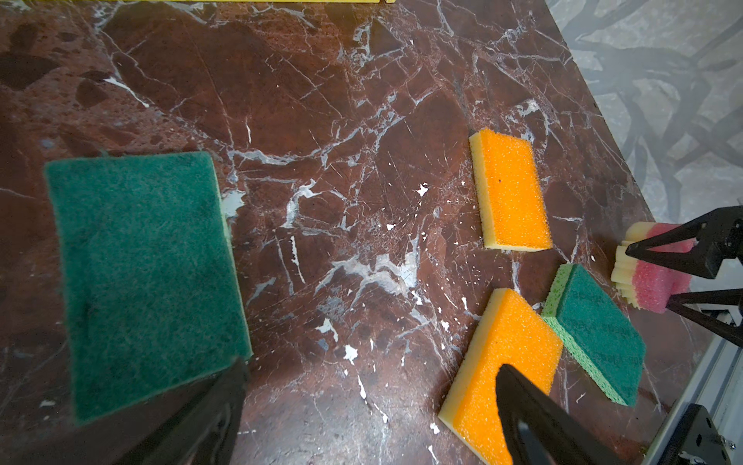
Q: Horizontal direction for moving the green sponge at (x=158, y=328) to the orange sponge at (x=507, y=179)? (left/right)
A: Right
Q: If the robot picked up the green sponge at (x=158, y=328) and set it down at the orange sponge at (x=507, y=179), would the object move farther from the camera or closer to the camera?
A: Farther
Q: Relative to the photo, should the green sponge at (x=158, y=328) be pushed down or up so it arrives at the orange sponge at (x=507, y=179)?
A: Up
